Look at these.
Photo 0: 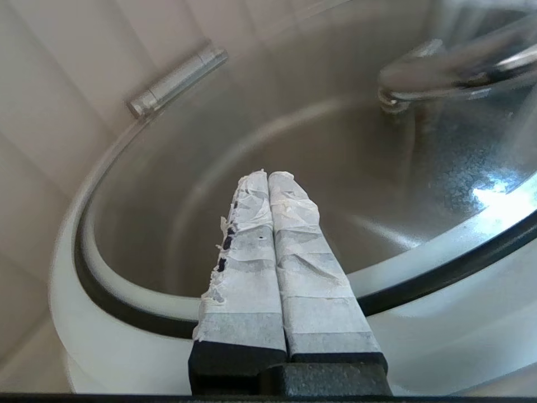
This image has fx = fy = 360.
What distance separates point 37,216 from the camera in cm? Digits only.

31.0

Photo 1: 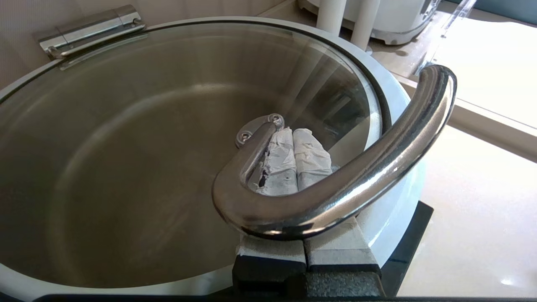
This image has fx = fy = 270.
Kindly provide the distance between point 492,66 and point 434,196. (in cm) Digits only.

36.6

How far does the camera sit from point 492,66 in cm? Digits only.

51.4

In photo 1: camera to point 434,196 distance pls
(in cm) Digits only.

33.0

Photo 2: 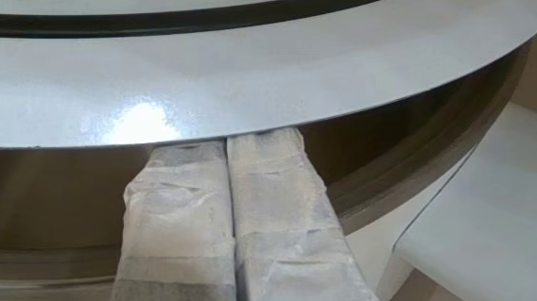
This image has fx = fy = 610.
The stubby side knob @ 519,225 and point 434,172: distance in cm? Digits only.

4.0

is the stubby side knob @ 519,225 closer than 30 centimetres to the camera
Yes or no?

Yes.

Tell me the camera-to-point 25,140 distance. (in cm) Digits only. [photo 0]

28.9

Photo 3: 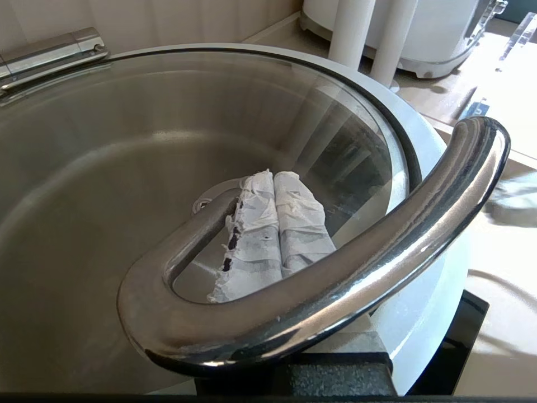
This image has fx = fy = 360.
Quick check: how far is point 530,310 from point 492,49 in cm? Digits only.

53.5

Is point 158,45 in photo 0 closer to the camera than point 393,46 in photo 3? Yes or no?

Yes.

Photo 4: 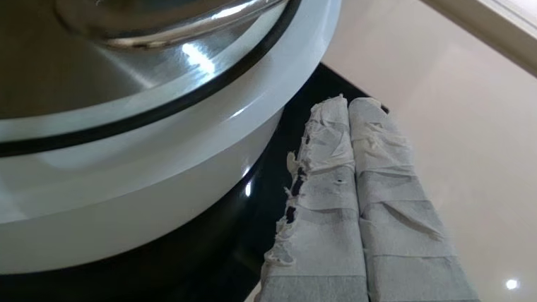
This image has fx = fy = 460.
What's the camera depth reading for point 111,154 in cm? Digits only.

16.9

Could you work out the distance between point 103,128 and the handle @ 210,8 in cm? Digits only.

6.4

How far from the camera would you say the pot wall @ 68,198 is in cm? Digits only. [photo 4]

16.1

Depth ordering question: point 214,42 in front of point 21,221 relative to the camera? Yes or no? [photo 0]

No.

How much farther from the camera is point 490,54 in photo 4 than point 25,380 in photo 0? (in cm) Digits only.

13.9

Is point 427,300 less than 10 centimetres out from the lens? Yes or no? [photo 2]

No.

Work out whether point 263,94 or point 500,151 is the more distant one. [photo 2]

point 500,151

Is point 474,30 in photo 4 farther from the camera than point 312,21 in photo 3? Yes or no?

No.

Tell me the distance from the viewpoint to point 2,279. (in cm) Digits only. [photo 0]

29.9

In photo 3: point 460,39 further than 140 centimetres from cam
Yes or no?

No.

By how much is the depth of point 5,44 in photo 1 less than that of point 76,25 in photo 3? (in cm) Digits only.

6.7

